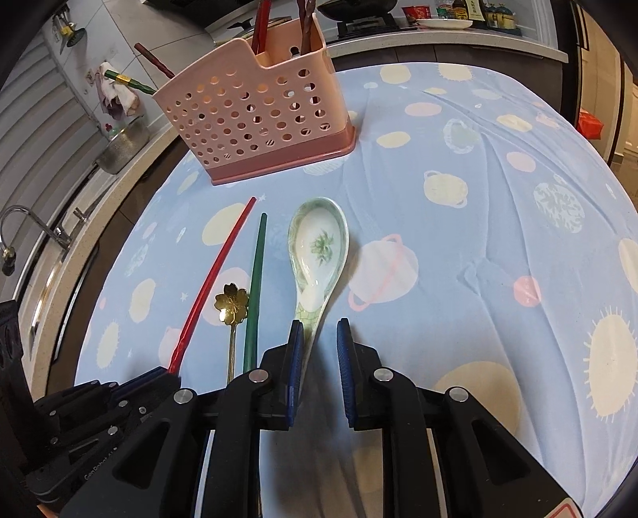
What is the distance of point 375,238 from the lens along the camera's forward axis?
0.505ft

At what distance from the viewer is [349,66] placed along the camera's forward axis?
0.56m

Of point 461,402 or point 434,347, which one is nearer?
point 461,402

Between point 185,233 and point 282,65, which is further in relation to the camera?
point 185,233

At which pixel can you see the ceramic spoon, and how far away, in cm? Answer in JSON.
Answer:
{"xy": [319, 243], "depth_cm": 15.2}

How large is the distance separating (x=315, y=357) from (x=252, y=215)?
0.465ft

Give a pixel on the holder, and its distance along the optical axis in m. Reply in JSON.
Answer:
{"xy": [255, 116], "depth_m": 0.194}

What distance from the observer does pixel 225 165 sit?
25.4 centimetres

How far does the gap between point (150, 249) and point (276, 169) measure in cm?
18.9

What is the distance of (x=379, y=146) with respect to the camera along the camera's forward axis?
21.0cm

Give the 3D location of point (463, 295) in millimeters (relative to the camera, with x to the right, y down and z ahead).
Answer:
(76, 15, 115)

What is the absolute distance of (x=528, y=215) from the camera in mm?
121

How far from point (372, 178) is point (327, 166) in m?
0.05

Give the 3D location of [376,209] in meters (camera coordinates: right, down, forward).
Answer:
(0.039, -0.041, 0.167)

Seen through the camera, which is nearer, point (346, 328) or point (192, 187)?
point (346, 328)

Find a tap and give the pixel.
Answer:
[62, 237]

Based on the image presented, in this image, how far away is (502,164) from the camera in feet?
0.50

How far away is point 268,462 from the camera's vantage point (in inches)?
3.87

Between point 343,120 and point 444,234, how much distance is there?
14.7 cm

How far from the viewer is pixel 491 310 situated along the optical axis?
0.344ft
